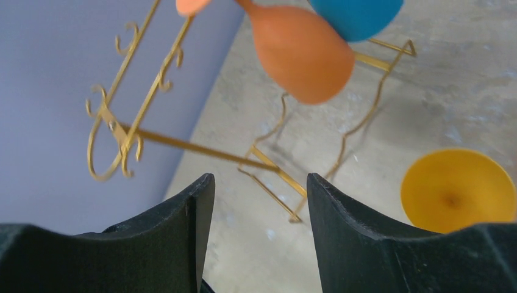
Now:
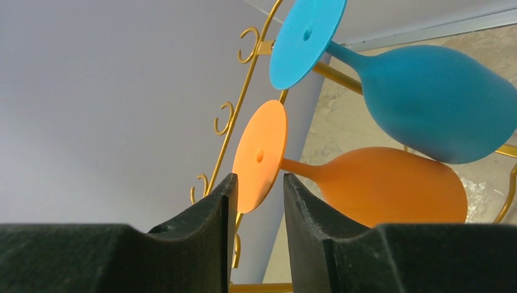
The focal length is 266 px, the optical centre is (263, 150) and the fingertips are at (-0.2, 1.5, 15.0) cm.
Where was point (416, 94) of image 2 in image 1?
out of view
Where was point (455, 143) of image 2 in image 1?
[355, 18]
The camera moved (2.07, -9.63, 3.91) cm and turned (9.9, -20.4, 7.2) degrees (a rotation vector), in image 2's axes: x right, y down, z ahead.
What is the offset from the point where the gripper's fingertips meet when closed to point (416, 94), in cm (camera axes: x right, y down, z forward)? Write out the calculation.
Same point in image 1: out of view, so can't triangulate
Depth ≈ 17.0 cm
Right of the camera ≈ 9.9 cm
Down from the camera ≈ -3.7 cm
Offset = (right, down, depth) − fingertips = (9.9, -3.7, 17.0) − (-0.2, 1.5, 15.0) = (10.1, -5.2, 2.0) cm
Between the fingers? no
